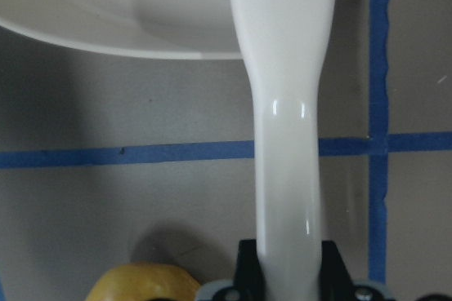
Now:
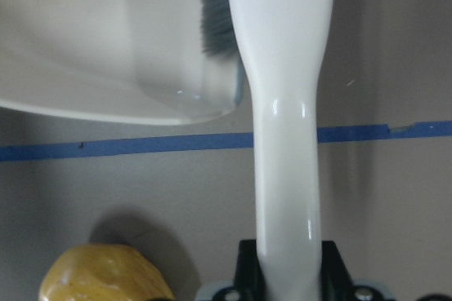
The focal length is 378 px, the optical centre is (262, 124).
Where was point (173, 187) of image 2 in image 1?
[225, 199]
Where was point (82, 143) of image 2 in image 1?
[122, 149]
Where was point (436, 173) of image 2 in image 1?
out of view
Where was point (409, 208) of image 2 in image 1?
out of view
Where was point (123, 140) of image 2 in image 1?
[169, 146]
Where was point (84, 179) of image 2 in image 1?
[126, 188]
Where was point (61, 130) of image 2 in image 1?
[101, 134]
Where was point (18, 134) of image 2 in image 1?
[54, 137]
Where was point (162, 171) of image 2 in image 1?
[212, 181]
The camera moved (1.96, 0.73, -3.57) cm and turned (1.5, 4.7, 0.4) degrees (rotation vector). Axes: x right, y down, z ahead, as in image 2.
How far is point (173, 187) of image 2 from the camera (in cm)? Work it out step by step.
In image 1: (225, 199)
Lens distortion: small
With the camera's turn undone = (225, 199) rotated by (-1.5, -4.7, -0.4) degrees = (194, 211)
Shift in y = 211 - 187 = 24 px
Pixels from centre = 211 - 124 = 87 px
Depth = (focal length * move down - pixels from centre * move ahead) / shift = (378 * 0.73 - 87 * (-3.57)) / 24 = (275.94 - (-310.59)) / 24 = 586.53 / 24 = 24.4 cm
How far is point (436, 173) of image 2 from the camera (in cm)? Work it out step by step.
In image 1: out of view, so can't triangulate
Estimated depth: about 24.4 cm
